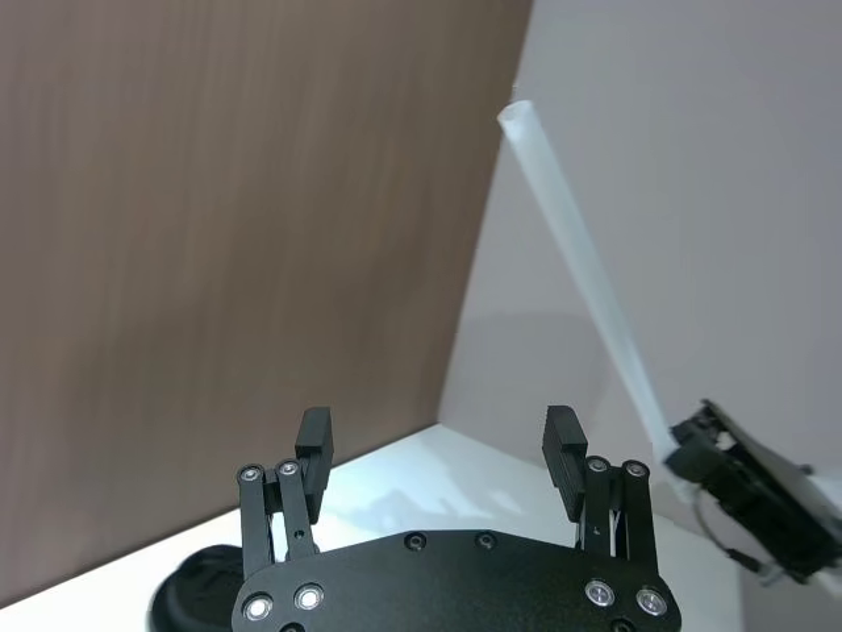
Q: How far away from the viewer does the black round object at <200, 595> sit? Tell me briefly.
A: About 11.8in.
